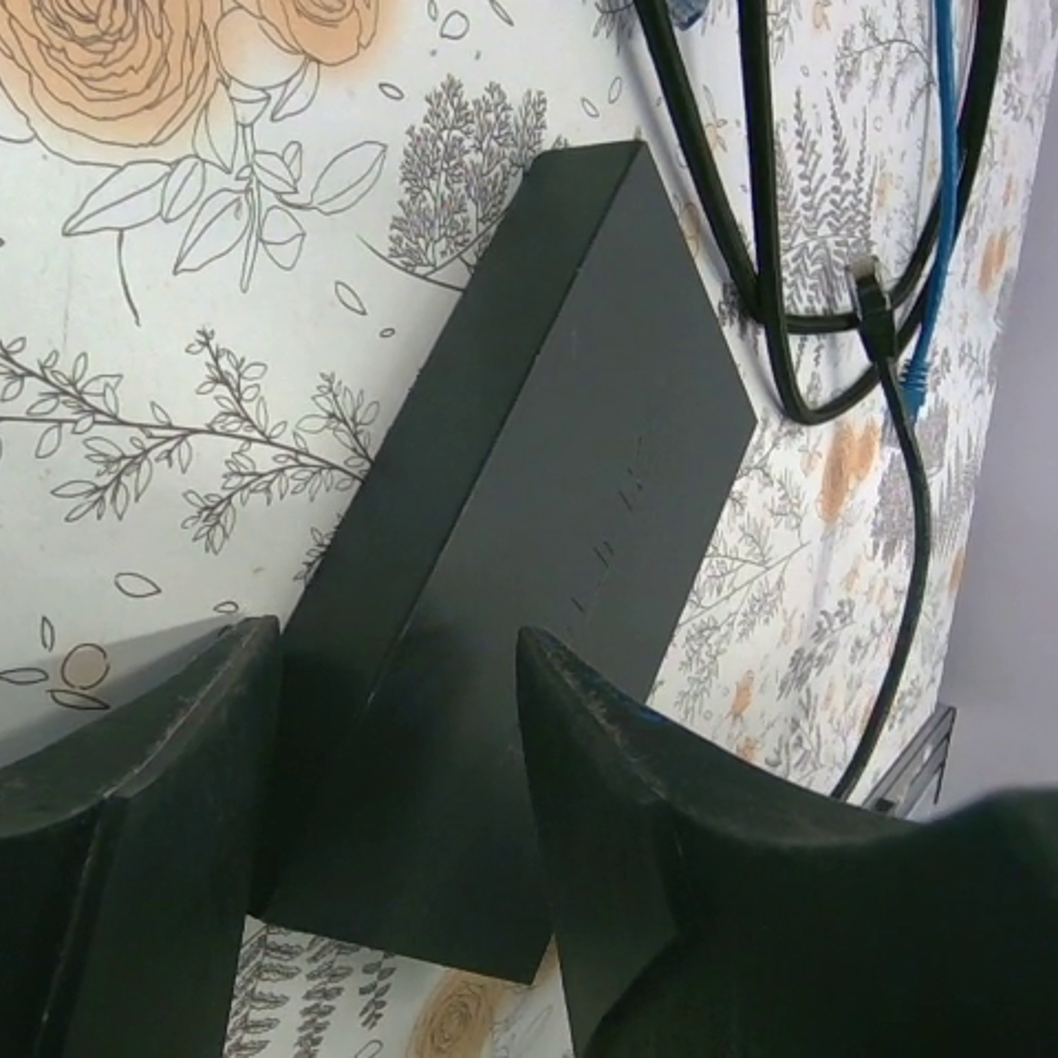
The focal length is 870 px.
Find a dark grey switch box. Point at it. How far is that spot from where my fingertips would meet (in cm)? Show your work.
Where the fingertips would meet: pixel (395, 641), depth ≈ 14.9 cm
Dark grey switch box: pixel (545, 490), depth ≈ 16.5 cm
Ahead = object depth − fingertip depth = 16.5 − 14.9 = 1.6 cm
Right of the fingertips ≈ 2.8 cm
Down from the fingertips ≈ -2.7 cm
Straight-line distance = √(ahead² + right² + down²) = √(1.6² + 2.8² + (-2.7)²) = 4.2 cm
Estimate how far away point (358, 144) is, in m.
0.148
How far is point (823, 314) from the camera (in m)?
0.325
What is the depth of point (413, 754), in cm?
14.9
